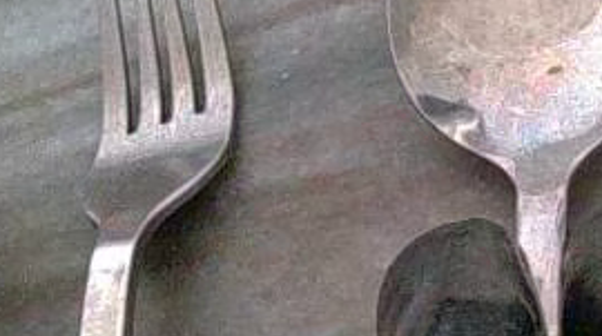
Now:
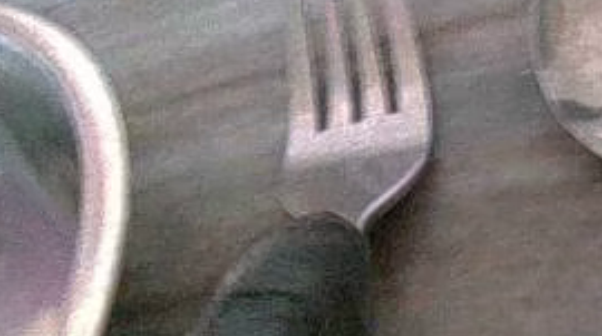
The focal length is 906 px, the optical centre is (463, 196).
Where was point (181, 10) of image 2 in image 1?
out of view
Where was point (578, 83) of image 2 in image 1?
moved
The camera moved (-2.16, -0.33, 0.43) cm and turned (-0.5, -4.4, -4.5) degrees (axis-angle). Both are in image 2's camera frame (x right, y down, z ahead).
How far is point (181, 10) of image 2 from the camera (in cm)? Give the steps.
Match in image 1: out of view, so can't triangulate
Depth: about 16.9 cm
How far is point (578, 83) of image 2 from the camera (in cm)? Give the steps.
Match in image 1: it moved, so can't triangulate
Depth: about 12.3 cm
